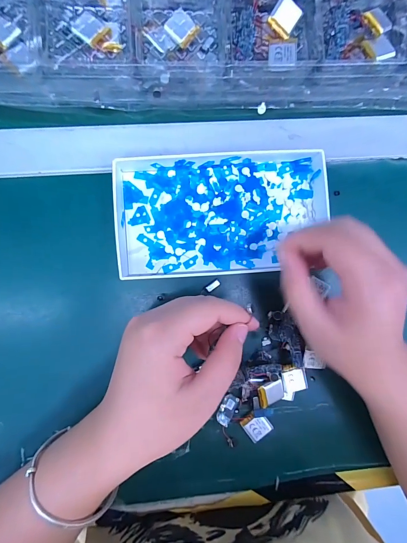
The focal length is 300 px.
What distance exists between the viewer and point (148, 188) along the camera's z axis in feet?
0.86

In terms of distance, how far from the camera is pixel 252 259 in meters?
0.27

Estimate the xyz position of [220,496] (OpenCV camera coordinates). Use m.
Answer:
(0.015, 0.200, 0.264)

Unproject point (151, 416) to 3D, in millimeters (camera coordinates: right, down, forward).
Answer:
(-30, 84, 172)

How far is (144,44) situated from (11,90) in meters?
0.11

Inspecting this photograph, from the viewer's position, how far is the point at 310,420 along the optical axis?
0.901ft

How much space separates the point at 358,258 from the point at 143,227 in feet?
0.56

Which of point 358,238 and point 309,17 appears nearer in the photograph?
point 358,238

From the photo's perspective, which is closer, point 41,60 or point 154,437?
point 154,437

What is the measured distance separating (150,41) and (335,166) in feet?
0.61

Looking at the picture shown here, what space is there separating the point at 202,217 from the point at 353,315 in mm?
145

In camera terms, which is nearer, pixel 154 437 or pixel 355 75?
pixel 154 437

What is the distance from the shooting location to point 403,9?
0.24m

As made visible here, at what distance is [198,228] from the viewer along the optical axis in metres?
0.26

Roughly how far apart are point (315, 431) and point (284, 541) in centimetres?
8.9

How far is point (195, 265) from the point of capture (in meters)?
0.27

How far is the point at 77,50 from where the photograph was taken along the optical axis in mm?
228

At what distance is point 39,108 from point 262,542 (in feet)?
1.27

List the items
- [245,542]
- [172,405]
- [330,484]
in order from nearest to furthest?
[172,405] < [245,542] < [330,484]

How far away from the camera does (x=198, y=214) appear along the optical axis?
26.4cm

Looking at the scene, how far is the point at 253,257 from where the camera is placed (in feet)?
0.88

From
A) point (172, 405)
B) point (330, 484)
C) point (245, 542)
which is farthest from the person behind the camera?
point (330, 484)

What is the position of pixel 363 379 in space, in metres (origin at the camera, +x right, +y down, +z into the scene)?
(0.110, 0.074, 0.205)
